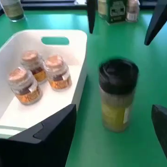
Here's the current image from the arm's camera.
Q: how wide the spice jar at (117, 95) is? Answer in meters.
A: 0.038 m.
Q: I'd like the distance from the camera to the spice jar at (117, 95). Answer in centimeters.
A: 16.0 cm.
